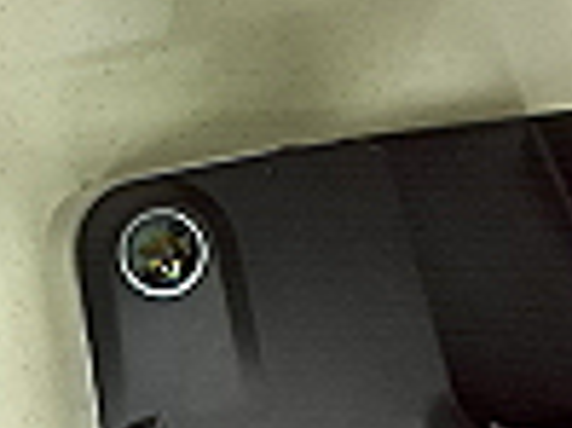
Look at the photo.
If you measured from the camera, would the surface at <297, 367> or the surface at <234, 8> be closer? Answer in a sentence.

The surface at <297, 367> is closer to the camera.

Depth check: is the surface at <176, 8> in front of the surface at <361, 349> from the camera's point of view? Yes or no?

no

farther from camera: the surface at <72, 164> or the surface at <563, 141>? Answer in a sentence.

The surface at <72, 164> sits farther back.

